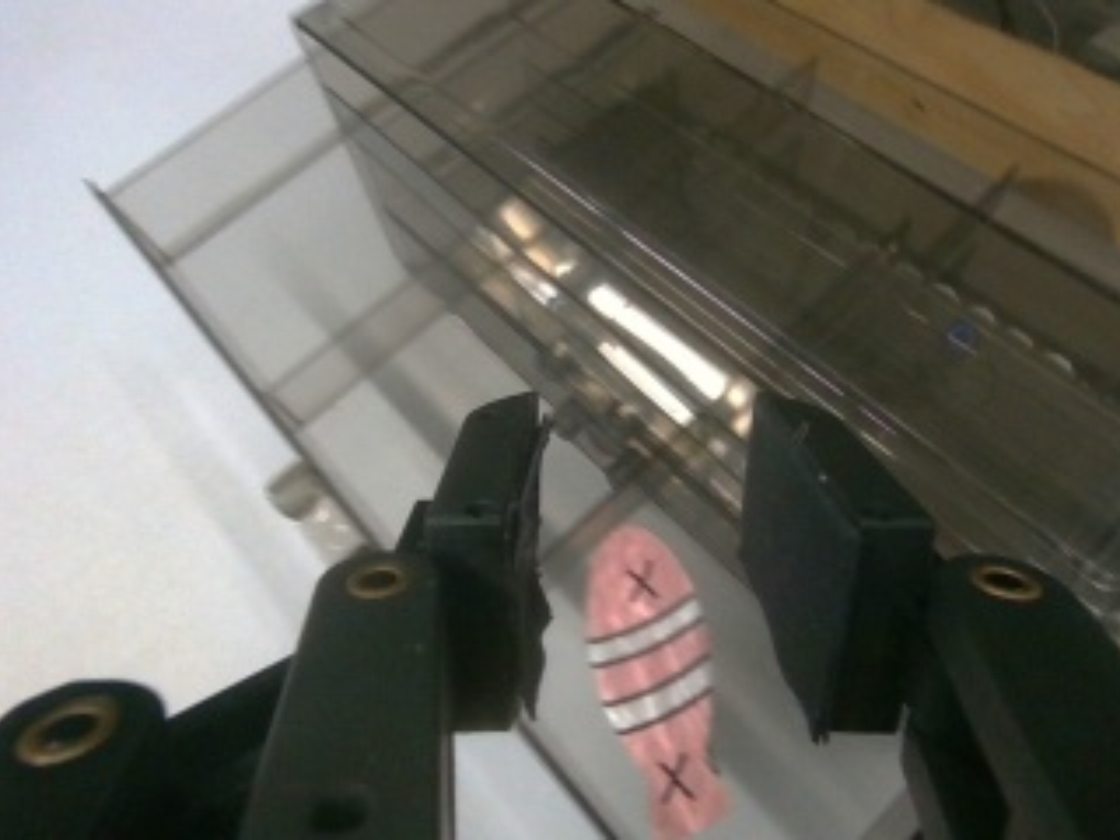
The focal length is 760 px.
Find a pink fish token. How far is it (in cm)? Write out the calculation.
Pixel: (645, 621)
Endpoints: (602, 696), (707, 666)
Span in pixels = sqrt((707 - 602)^2 + (696 - 666)^2) = 109 px
True span: about 1.9 cm
Depth = focal length * true span / span in pixels = 760 * 1.9 / 109 = 13.2 cm
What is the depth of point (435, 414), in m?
0.261
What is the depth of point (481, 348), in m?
0.272
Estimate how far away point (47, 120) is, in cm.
35.5
